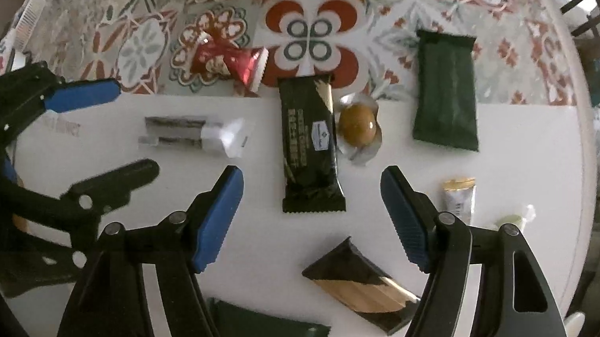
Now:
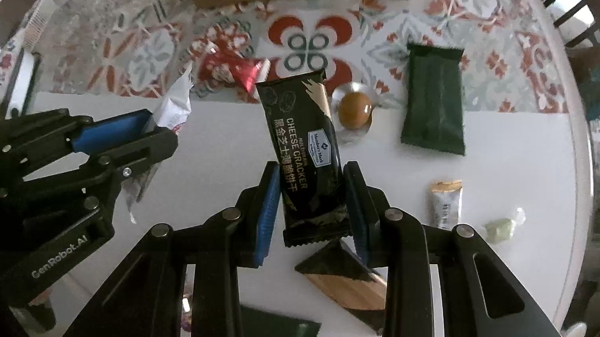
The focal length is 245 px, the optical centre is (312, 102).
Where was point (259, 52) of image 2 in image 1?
[256, 41]
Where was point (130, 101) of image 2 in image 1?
[120, 98]
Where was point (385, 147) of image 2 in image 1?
[396, 143]
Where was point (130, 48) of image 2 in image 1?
[119, 41]
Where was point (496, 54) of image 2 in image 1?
[506, 42]
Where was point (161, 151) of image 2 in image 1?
moved
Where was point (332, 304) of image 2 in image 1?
[341, 307]
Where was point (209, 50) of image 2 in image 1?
[202, 41]
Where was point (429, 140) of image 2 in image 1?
[442, 135]
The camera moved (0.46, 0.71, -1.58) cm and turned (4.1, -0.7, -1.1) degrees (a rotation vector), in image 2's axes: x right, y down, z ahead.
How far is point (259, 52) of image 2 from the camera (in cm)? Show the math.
In image 1: (256, 41)
Lens distortion: small
With the camera's turn undone = (256, 41) rotated by (-4.1, 0.7, 1.1) degrees = (261, 58)
Shift in y = 58 - 52 = 6 px, too small to triangulate
Depth by eye ≈ 21.0 cm
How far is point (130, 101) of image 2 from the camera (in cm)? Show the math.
In image 1: (120, 98)
Lens distortion: too large to triangulate
Depth by eye ≈ 21.0 cm
